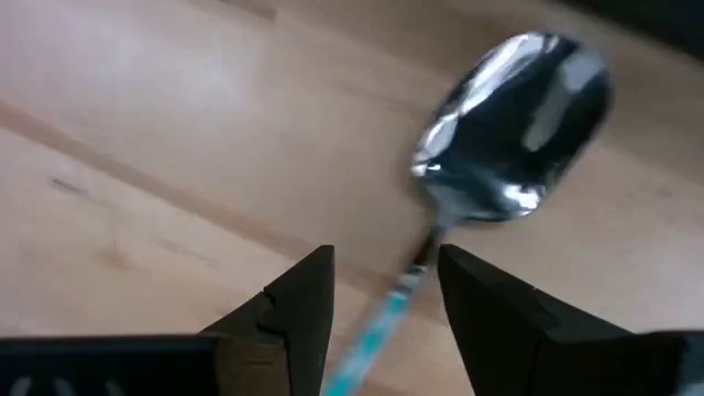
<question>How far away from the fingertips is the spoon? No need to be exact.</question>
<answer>5 cm</answer>
